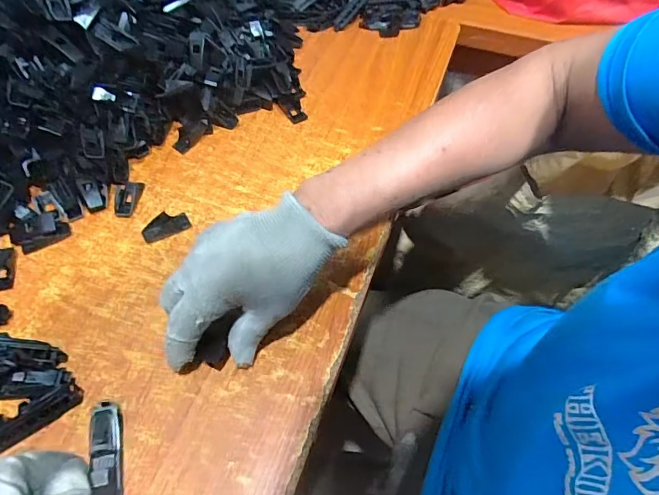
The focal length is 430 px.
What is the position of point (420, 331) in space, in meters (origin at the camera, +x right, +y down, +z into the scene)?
(0.102, 0.093, 0.486)

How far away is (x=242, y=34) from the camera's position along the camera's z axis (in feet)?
1.707

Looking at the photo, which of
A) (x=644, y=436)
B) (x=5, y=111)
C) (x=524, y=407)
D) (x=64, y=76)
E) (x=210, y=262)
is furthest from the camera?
(x=64, y=76)

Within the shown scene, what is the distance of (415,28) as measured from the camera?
60.2 cm

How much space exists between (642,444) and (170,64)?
1.609 ft

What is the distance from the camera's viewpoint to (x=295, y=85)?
507 millimetres

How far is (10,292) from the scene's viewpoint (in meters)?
0.363

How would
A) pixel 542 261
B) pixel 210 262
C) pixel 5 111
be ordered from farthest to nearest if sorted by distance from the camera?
pixel 542 261
pixel 5 111
pixel 210 262

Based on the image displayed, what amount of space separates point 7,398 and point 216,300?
17.7 centimetres

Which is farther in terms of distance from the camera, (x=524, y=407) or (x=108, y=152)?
(x=108, y=152)

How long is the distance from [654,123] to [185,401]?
358 millimetres

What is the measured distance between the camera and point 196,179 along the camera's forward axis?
0.435m

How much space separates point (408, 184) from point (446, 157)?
3.5cm

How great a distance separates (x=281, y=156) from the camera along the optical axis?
17.94 inches

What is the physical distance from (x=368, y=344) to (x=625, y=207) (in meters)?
0.293

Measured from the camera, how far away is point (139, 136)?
1.421 feet

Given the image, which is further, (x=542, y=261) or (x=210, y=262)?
(x=542, y=261)

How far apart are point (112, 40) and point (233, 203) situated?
19.9cm

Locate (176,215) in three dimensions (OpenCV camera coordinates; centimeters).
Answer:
(-14.4, -3.0, 41.1)

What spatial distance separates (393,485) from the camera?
38.3 cm

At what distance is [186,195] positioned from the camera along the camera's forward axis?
42.2 centimetres

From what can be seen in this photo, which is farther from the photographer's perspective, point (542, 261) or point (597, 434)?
point (542, 261)

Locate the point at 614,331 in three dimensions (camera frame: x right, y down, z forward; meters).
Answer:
(0.166, 0.049, 0.252)
